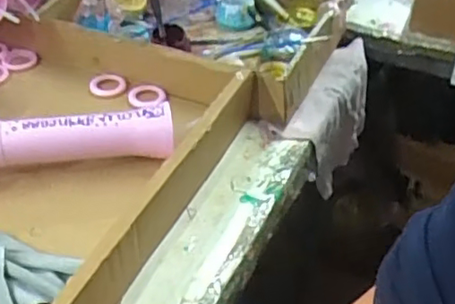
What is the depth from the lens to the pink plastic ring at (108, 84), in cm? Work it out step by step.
Edge pixels: (88, 85), (127, 85)
True size across the line of sight: about 4.1 cm
Size in pixels = 127 - 88 = 39 px
Focal length: about 600 px
Depth = focal length * true size / size in pixels = 600 * 4.1 / 39 = 63.1 cm
